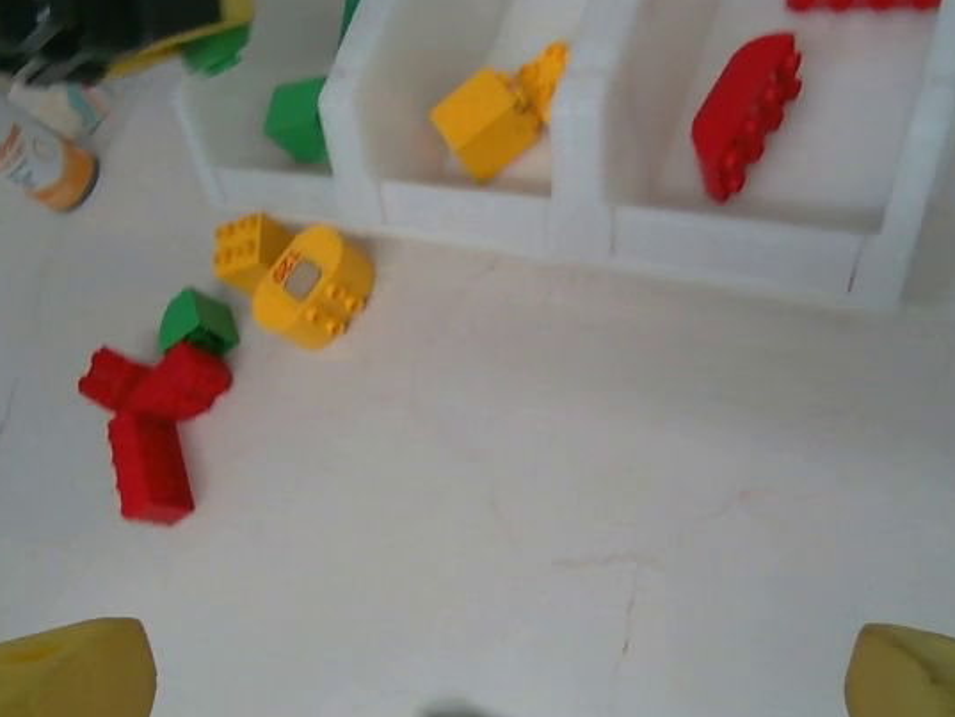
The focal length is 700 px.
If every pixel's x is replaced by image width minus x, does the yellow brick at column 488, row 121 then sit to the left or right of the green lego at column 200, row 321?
left
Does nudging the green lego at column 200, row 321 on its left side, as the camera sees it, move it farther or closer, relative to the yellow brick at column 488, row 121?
closer
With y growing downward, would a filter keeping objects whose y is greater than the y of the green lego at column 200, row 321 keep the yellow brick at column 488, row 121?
no
